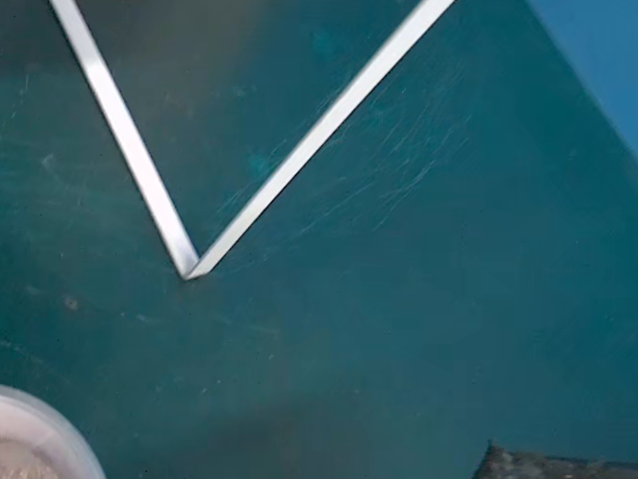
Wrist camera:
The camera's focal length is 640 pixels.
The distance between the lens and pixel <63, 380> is 23 cm.
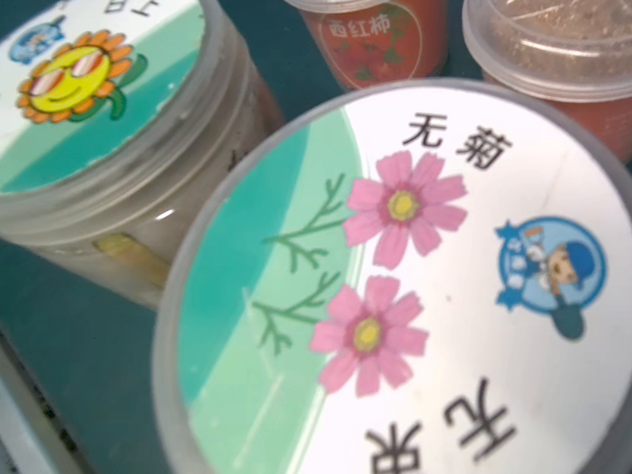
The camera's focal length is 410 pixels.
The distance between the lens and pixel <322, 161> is 9 cm.
